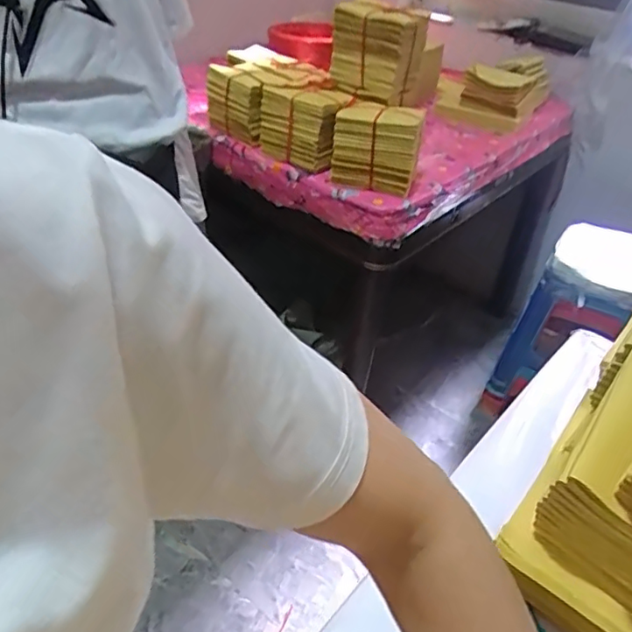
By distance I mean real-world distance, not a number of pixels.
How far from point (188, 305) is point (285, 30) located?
69.32 inches

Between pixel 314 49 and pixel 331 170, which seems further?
pixel 314 49

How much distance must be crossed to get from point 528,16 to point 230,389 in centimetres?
194.8

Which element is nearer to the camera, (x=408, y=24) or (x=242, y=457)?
(x=242, y=457)

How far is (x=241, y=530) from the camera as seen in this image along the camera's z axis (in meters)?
1.478

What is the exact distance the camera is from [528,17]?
5.850 feet

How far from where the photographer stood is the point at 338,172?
1229mm

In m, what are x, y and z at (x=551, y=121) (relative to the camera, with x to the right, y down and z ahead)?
(0.707, -0.586, 1.755)

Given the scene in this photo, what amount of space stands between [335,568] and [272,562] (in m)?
0.154

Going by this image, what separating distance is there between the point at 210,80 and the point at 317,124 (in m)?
0.321

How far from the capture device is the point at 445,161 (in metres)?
1.389

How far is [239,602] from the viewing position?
4.392ft

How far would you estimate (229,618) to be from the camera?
1306 mm

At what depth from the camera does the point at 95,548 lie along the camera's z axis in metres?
0.166

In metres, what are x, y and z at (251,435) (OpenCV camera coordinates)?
(-0.024, 0.044, 0.213)

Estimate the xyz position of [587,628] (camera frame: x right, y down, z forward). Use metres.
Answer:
(0.192, 0.220, 0.412)

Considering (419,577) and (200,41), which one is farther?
(200,41)

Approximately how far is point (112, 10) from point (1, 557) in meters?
0.916

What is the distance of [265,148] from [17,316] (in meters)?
1.230

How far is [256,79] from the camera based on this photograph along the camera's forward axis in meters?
1.325

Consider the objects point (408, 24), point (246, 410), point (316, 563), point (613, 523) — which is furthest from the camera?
point (316, 563)

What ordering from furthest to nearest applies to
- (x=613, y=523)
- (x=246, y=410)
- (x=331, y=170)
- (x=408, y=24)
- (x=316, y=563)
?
(x=316, y=563), (x=331, y=170), (x=408, y=24), (x=613, y=523), (x=246, y=410)

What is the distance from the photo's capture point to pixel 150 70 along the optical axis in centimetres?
92.2
